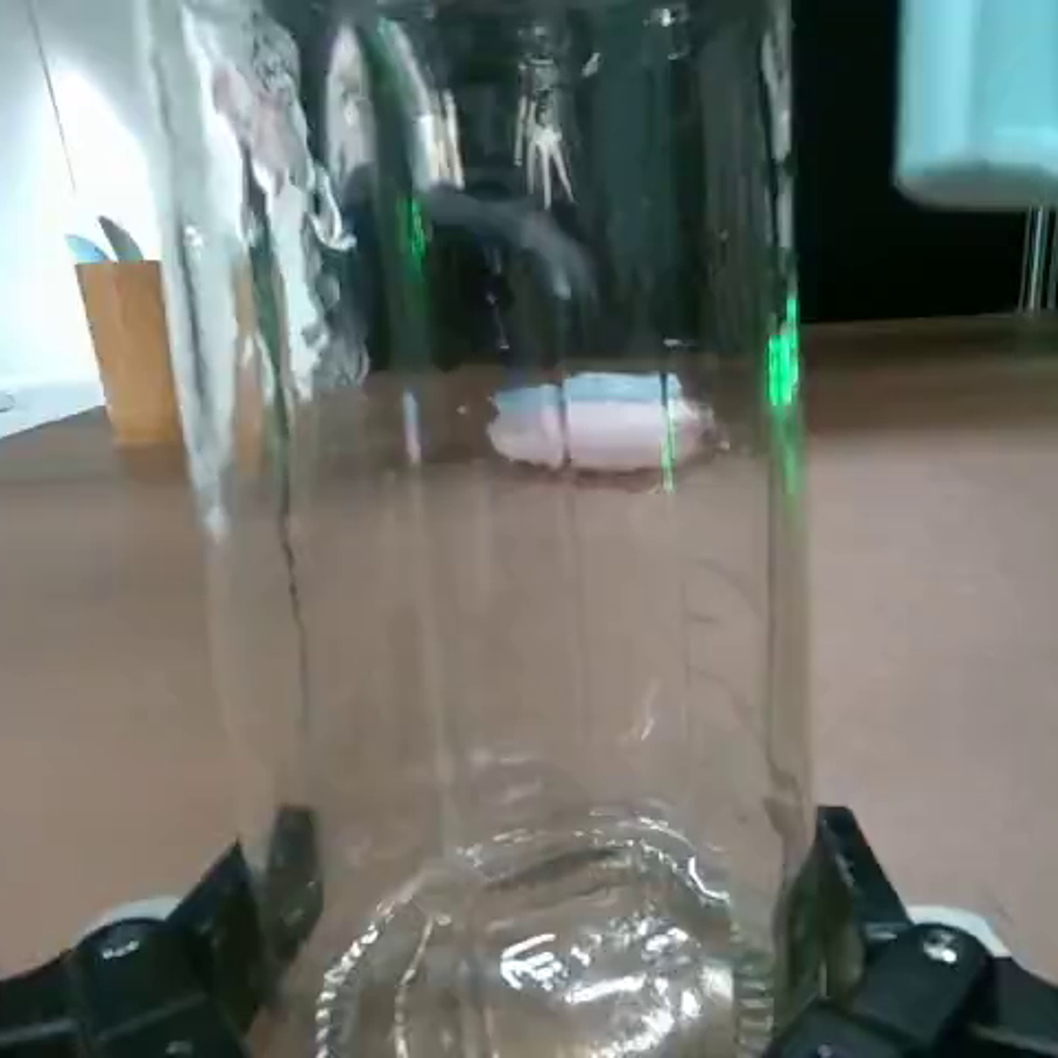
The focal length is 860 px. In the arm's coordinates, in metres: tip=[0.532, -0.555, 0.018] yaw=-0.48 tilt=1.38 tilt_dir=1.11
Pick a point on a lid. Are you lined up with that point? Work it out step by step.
Lid: pixel (1008, 100)
Going straight down, the gripper lands at: (564, 818)
Offset right in the image ≈ 0.138 m
Offset up in the image ≈ 0.161 m
Image right, in the arm's axes = (cos(yaw), sin(yaw)) = (cos(-0.48), sin(-0.48)) = (0.887, -0.462)
Image up, in the arm's axes = (-sin(yaw), cos(yaw)) = (0.462, 0.887)
Move = offset right × image right + offset up × image up = 0.138 × (0.887, -0.462) + 0.161 × (0.462, 0.887) = (0.197, 0.079) m
Goal = tip + move = (0.532, -0.555) + (0.197, 0.079) = (0.729, -0.476) m
Distance to move = √(0.197² + 0.079²) = 0.212 m
Lined up (within 0.02 m)? 0.212 ≥ 0.02, so no
